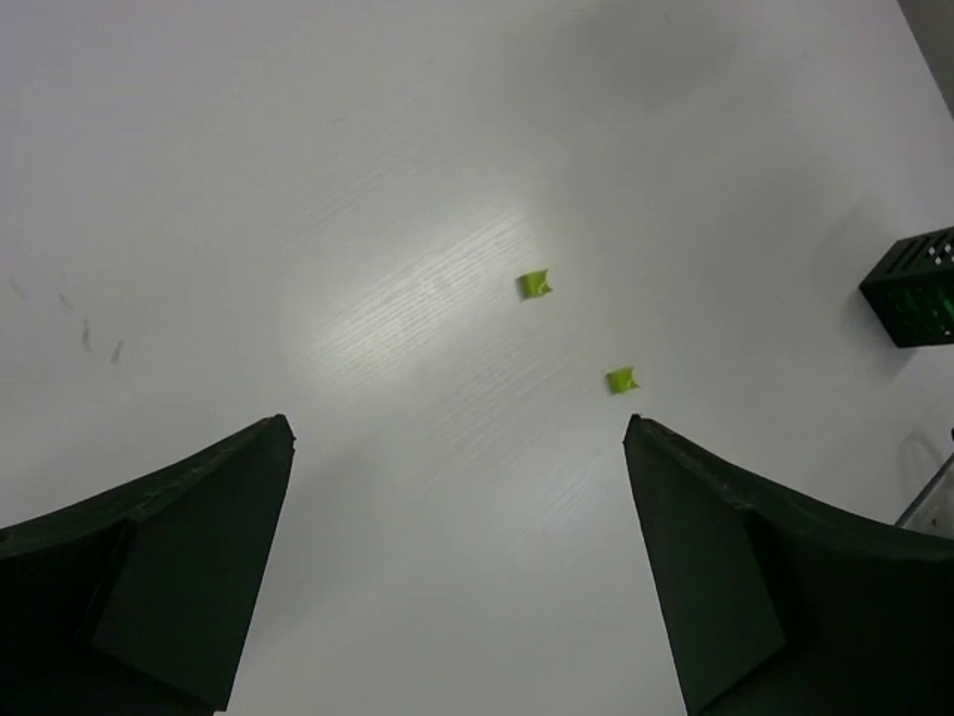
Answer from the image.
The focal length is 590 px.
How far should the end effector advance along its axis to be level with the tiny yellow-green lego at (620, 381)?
approx. 177 mm
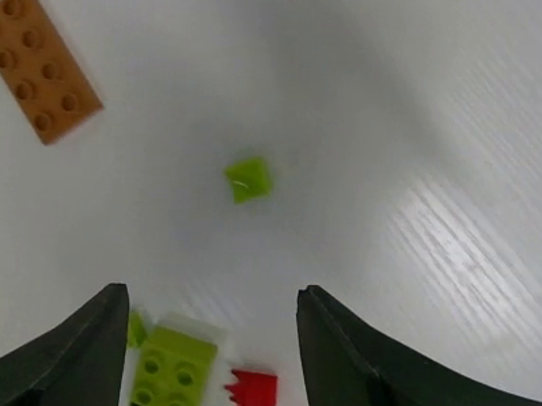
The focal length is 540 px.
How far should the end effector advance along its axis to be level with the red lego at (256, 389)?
approx. 16 mm
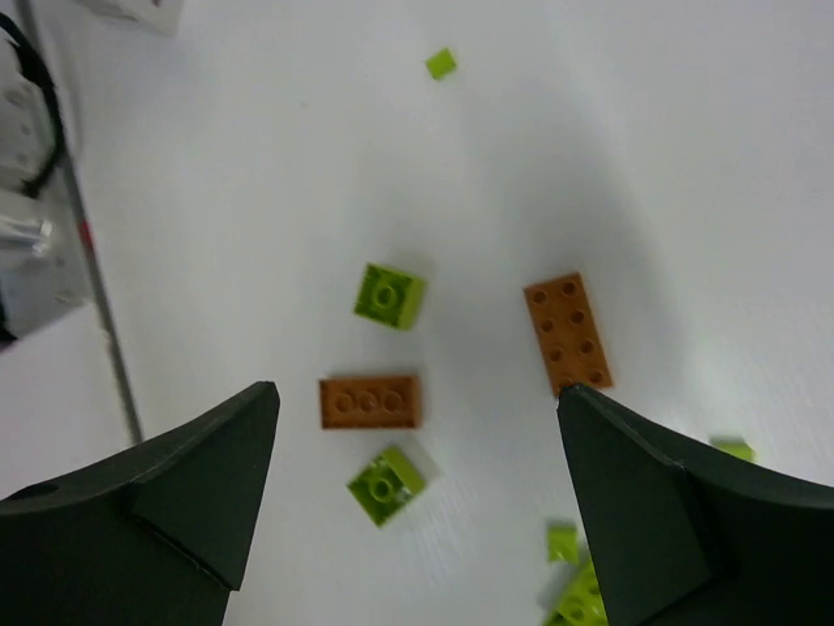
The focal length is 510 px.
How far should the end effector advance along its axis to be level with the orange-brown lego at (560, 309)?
approx. 101 mm
